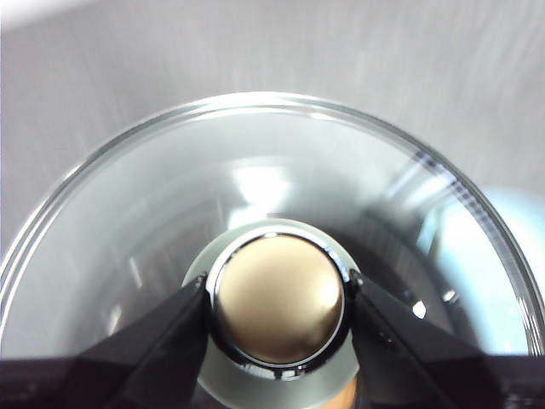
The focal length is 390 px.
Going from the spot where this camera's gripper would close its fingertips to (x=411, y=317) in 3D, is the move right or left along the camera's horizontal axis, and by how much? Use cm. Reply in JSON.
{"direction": "right", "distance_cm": 3.3}

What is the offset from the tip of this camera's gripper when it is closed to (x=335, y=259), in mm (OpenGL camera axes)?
(16, 11, 21)

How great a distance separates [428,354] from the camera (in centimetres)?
7.8

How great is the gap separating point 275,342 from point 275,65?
0.431 meters

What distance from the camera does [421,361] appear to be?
0.076m

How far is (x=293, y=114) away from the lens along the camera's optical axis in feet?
0.669

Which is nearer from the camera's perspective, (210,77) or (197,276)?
(197,276)

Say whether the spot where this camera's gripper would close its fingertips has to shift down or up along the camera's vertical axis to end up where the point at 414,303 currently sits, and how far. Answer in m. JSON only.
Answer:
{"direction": "down", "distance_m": 0.020}

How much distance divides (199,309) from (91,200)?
107mm

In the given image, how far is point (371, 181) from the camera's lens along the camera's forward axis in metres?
0.198

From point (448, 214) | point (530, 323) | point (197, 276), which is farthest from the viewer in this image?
point (448, 214)

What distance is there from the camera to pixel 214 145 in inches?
8.00

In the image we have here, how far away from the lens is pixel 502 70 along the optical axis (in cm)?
49.1

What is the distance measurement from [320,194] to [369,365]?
4.36 inches

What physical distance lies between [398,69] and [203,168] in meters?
0.371

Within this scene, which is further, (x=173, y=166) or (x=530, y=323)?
(x=173, y=166)

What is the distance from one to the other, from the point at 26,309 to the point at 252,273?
117 mm

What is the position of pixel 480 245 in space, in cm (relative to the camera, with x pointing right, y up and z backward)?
(9.3, -1.9, -17.9)

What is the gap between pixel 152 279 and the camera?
0.197 m

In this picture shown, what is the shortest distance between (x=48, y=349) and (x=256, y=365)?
118 mm

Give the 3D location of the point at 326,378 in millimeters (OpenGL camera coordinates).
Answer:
(15, -53, -118)

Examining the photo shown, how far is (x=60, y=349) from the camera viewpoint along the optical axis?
0.560 ft

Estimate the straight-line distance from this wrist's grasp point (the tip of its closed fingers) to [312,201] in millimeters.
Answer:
77

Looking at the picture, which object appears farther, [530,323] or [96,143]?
[96,143]

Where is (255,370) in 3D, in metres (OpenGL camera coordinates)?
(-0.006, -0.043, -0.101)

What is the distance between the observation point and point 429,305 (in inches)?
7.19

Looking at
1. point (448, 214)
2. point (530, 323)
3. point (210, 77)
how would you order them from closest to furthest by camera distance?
point (530, 323), point (448, 214), point (210, 77)
